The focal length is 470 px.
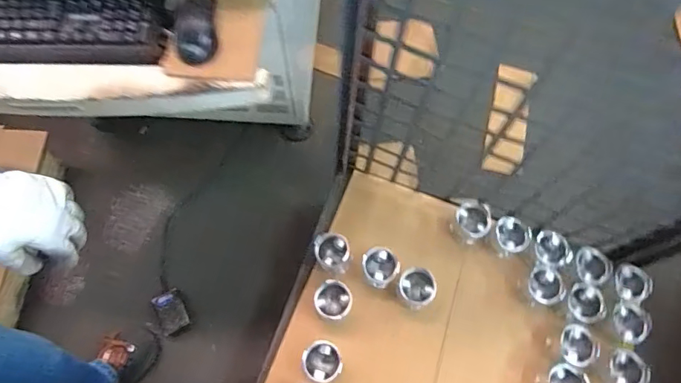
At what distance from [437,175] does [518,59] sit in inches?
16.12

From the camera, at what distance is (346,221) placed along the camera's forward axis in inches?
44.14

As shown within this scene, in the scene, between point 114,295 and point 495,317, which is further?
point 114,295

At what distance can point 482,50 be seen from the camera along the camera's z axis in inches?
25.58

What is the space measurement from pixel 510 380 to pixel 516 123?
553 mm

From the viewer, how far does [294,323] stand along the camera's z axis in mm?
1051

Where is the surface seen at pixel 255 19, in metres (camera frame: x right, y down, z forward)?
(-0.130, -0.262, 0.709)

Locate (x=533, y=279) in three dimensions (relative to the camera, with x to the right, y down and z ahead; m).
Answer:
(0.423, 0.192, 1.037)

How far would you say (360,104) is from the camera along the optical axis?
0.90 m

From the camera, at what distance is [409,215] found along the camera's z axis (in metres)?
1.12

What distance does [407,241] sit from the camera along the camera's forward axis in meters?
1.11

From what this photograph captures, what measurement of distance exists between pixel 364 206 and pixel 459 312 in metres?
0.32

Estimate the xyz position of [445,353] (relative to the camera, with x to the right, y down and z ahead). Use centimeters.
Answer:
(22.5, 34.6, 101.9)

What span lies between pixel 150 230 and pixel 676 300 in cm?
143.5

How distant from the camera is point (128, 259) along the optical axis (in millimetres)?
1304

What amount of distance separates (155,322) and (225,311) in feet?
0.58

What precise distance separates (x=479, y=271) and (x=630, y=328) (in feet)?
1.05

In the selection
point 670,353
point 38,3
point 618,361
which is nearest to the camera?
point 38,3

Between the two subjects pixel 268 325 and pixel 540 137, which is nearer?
pixel 540 137

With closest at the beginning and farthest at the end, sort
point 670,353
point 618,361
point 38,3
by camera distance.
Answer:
point 38,3
point 618,361
point 670,353

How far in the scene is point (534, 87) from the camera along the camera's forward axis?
668mm

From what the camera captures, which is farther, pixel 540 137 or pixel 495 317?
pixel 495 317

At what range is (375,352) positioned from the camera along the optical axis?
103.3 cm
